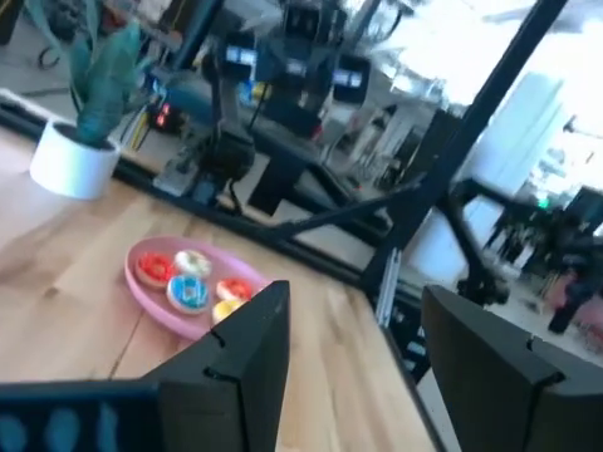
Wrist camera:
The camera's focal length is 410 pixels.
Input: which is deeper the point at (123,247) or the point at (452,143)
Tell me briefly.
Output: The more distant is the point at (452,143).
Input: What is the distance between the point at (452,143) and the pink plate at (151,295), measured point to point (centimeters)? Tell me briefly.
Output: My estimate is 51.9 cm.
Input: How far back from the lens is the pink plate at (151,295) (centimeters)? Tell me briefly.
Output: Roughly 44.6 cm.
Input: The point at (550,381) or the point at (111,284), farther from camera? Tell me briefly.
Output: The point at (111,284) is the more distant one.
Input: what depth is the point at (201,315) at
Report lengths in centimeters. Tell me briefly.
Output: Estimated at 46.5 cm.
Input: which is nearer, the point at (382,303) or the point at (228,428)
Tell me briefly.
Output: I'd say the point at (228,428).
